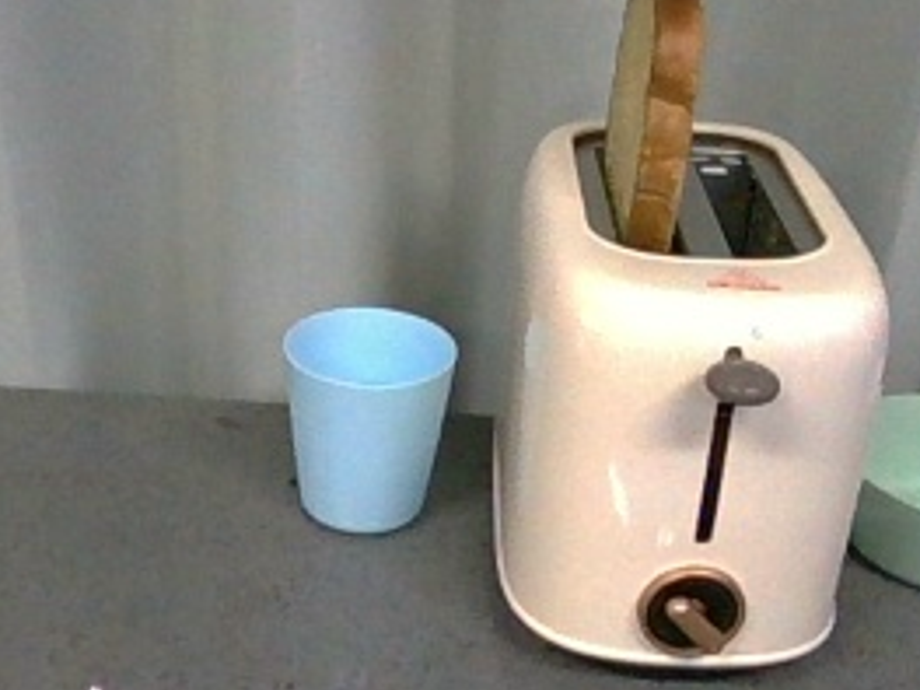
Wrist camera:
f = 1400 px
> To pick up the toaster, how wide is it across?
~5.0 inches
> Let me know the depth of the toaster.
~18.9 inches
